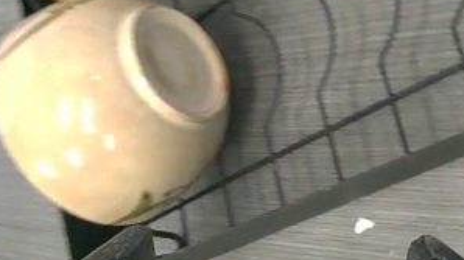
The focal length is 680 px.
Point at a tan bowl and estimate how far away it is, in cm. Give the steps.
Position in the image: (105, 70)
Edges: (28, 17), (192, 181)
Apparent span = √((192 − 28)² + (181 − 17)²) = 232 px
True span ≈ 10.4 cm
Distance from the camera = focal length × true span ÷ apparent span = 680 × 10.4 ÷ 232 = 30.5 cm
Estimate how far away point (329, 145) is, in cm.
33.5
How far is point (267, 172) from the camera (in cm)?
36.2
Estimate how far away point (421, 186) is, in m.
0.309
